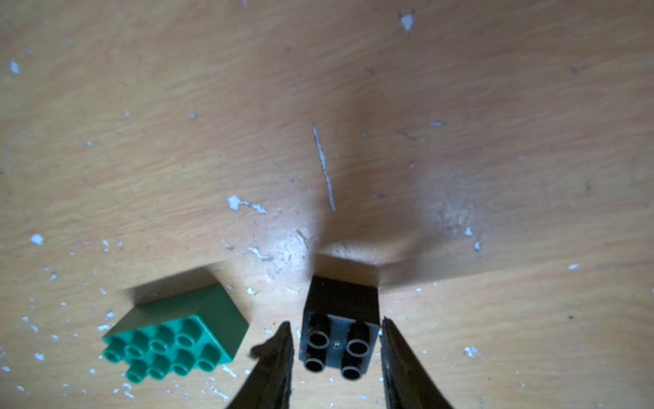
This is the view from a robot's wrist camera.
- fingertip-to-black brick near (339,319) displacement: 0.3 centimeters to the right, then 1.0 centimeters up, then 0.2 centimeters back
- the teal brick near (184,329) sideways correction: 6.5 centimeters to the left
